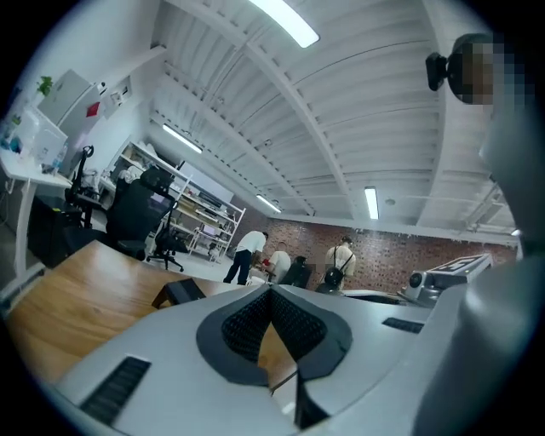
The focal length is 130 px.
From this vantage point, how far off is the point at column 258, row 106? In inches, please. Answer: approximately 65.7 inches
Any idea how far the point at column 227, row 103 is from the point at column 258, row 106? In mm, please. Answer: approximately 580 millimeters
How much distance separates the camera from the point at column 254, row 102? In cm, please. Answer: approximately 162.8 centimeters
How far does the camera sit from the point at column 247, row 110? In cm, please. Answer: approximately 178.5 centimeters
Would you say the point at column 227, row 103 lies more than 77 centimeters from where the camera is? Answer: yes
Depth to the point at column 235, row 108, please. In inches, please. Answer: approximately 70.6 inches
